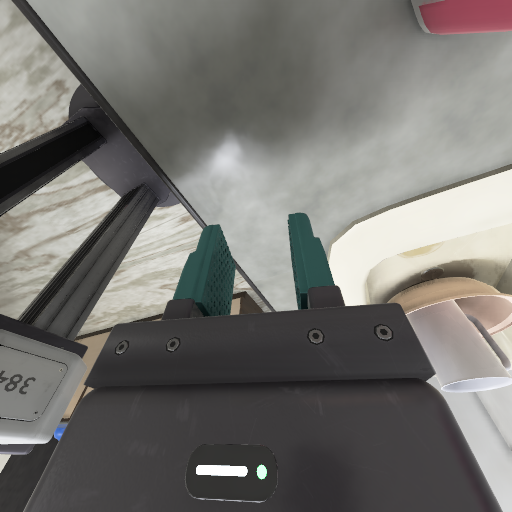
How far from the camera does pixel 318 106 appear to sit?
16.5 cm

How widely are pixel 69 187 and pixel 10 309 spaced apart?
1.876 metres

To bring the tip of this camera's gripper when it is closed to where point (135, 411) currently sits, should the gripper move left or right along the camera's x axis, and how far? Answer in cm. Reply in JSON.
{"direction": "left", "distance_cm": 3.2}

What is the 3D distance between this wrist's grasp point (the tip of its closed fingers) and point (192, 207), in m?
0.134

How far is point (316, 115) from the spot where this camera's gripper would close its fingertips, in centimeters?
12.1

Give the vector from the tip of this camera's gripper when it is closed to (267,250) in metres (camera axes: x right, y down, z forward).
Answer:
(0.013, 0.000, 0.148)

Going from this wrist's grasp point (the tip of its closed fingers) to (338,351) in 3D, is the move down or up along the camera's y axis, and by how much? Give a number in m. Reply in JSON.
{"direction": "down", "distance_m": 0.033}

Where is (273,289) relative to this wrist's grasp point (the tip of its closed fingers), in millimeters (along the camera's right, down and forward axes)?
(26, 62, 212)

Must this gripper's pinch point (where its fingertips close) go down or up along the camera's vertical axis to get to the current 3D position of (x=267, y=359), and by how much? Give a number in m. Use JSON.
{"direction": "down", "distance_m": 0.036}

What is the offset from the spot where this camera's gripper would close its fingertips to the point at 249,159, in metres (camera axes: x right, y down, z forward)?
(-0.008, -0.081, 0.064)

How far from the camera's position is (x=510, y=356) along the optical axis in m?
0.553

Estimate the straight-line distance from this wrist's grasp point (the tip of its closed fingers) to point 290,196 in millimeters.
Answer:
111

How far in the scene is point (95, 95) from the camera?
0.162 meters

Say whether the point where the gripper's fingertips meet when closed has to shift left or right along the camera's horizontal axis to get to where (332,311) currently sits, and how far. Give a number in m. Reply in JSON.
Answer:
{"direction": "right", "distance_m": 0.021}

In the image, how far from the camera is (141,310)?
6.598 ft

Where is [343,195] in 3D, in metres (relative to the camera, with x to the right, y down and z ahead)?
(0.091, -0.063, 0.220)

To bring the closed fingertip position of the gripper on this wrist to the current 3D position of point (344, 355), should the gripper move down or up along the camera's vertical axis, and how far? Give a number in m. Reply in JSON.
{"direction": "down", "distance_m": 0.033}

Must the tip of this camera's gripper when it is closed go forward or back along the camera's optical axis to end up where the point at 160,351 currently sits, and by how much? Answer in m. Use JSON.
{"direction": "back", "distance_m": 0.066}

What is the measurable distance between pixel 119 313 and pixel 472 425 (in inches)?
104.90

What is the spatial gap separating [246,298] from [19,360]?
1518mm
